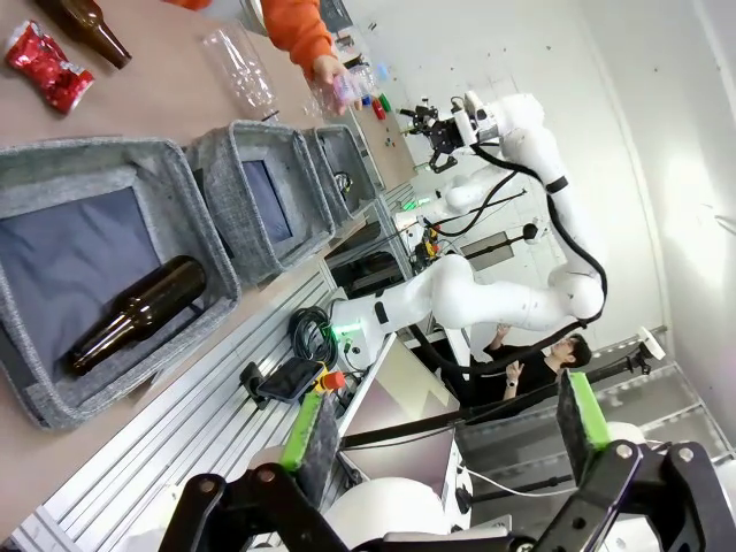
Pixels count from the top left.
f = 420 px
What's the range from the camera to the spot at (x=650, y=361) (cm)?
Answer: ~53.7 cm.
What's the depth to the spot at (x=397, y=228) (cm)?
Answer: ~204.7 cm.
Which of the spot at (x=206, y=185) and the spot at (x=662, y=390) is at the front, depth-wise?
Answer: The spot at (x=206, y=185).
Would the spot at (x=455, y=311) be more than 80 cm from the camera in this shot?
Answer: Yep.
